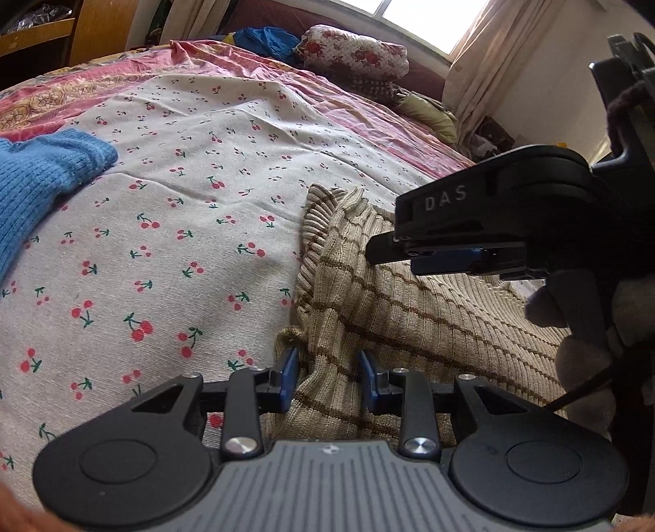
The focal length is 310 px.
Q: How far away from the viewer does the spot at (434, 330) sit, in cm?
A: approximately 17.5 cm
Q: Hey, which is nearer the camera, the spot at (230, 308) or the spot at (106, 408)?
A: the spot at (106, 408)
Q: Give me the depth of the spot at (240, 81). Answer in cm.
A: approximately 40.0 cm
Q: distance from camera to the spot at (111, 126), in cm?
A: approximately 25.1 cm
